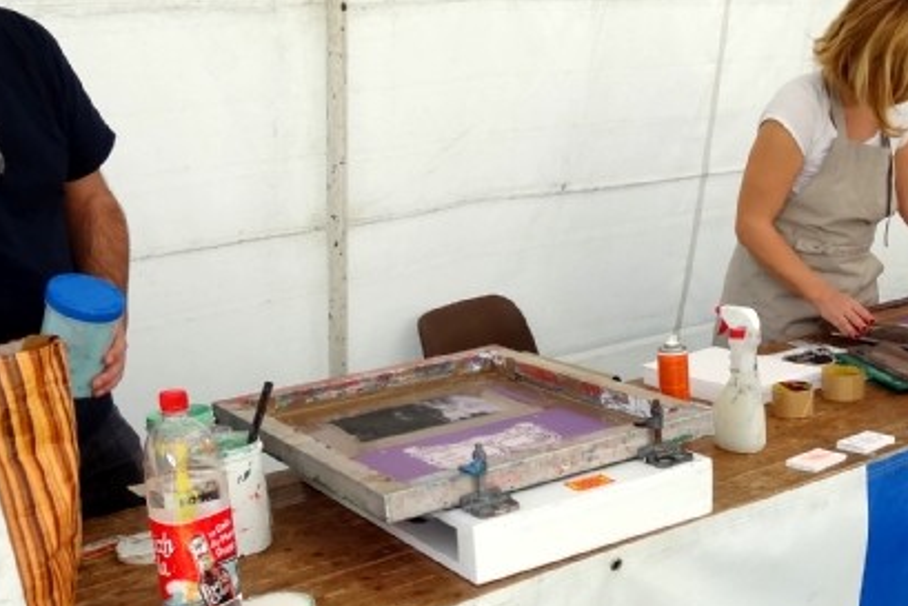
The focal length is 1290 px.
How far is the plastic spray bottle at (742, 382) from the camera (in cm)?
217.4
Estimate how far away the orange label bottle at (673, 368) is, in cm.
210.7
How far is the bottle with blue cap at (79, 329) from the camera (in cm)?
161.1
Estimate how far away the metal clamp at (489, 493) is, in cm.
169.0
